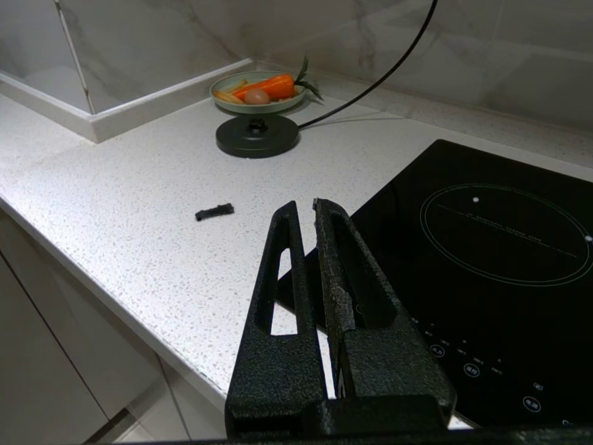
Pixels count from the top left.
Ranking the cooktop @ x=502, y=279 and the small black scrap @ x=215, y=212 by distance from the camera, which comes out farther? Between the cooktop @ x=502, y=279 and the small black scrap @ x=215, y=212, the one lying at greater depth is the small black scrap.
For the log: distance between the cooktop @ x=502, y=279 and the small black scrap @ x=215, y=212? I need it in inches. Going straight from the cooktop @ x=502, y=279 to the small black scrap @ x=215, y=212 covers 13.4 in.
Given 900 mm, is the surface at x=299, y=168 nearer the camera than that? Yes
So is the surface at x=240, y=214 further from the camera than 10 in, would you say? Yes
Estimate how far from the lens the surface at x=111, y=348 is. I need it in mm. The surface at x=111, y=348 has a depth from the camera of 721 mm.
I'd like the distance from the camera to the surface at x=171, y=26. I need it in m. The surface at x=171, y=26 is at a depth of 0.713 m.
